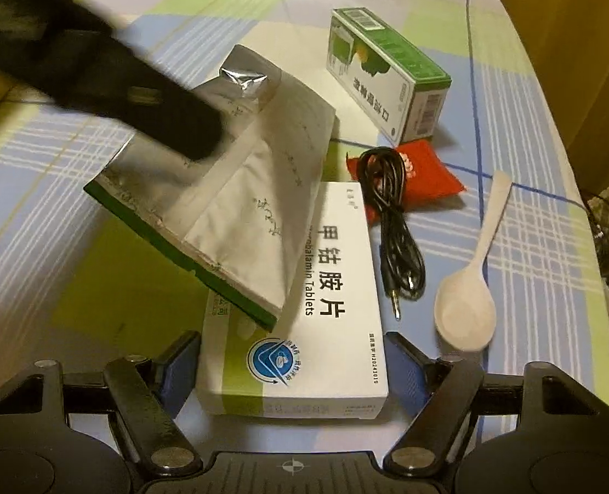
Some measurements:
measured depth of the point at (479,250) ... 225 millimeters
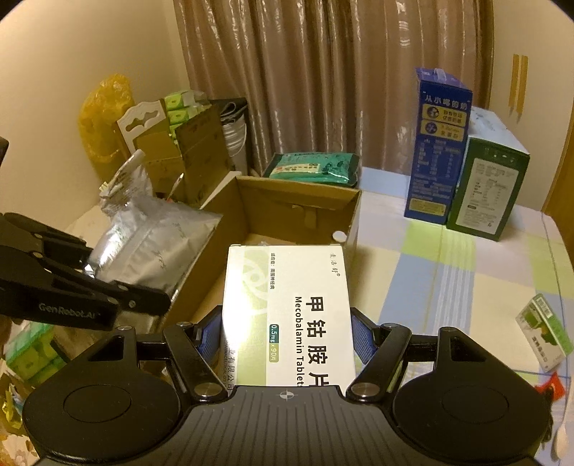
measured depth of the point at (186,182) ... 1110 millimeters
